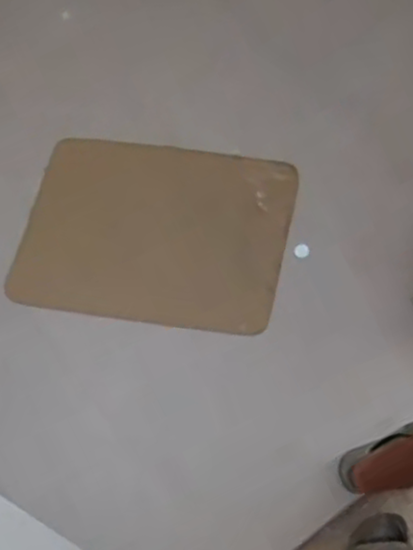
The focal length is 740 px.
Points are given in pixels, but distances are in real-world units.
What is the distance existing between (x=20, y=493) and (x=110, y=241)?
55.8 centimetres

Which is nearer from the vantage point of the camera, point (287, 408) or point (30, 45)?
point (287, 408)

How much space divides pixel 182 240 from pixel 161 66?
988mm

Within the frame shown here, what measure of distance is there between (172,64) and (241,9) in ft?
0.916

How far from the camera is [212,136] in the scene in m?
2.282

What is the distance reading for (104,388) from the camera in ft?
5.119

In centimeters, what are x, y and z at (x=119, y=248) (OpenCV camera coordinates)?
(-18.5, -5.2, 161.8)

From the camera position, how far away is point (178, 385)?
1.577m

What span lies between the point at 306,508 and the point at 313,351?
0.575m

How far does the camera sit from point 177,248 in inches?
63.58

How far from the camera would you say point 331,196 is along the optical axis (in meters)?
1.972

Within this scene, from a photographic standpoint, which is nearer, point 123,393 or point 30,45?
point 123,393

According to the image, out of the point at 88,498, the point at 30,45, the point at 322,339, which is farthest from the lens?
the point at 30,45

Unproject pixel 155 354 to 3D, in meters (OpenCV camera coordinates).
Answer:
(-0.110, 0.172, 1.586)

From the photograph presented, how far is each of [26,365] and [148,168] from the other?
50.1 centimetres

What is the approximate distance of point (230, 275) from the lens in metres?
1.602

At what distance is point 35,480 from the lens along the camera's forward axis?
147.3cm

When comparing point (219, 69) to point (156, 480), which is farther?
point (219, 69)

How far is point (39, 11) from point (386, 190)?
1209 mm

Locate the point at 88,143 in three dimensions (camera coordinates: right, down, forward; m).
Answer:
(-0.259, -0.281, 1.702)

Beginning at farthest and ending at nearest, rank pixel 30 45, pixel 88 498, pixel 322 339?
pixel 30 45 → pixel 322 339 → pixel 88 498

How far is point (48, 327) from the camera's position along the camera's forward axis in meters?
1.577

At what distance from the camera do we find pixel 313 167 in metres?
2.000
